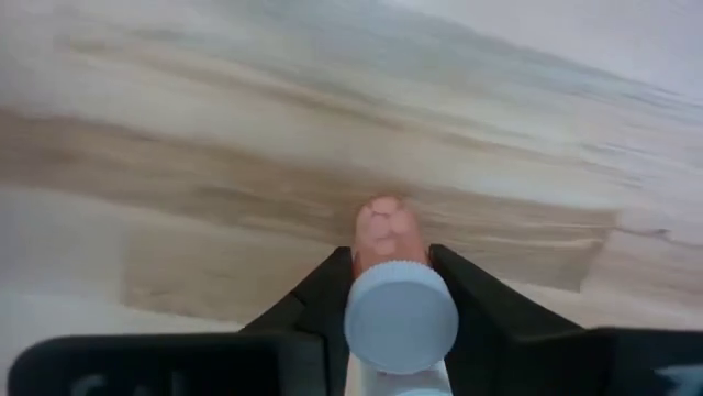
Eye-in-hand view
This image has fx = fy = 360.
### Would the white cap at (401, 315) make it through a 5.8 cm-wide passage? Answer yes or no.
Yes

